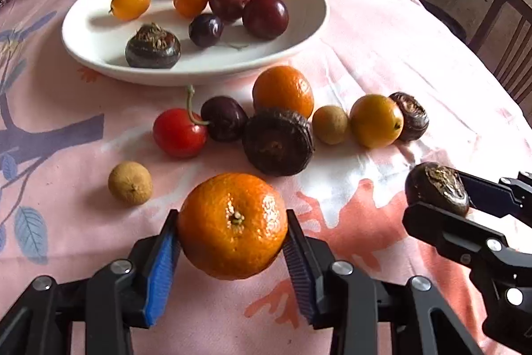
larger camera distance the tangerine @ <234, 217> or the plate @ <95, 38>: plate
grip width for the tangerine @ <234, 217> (inches): 1.6
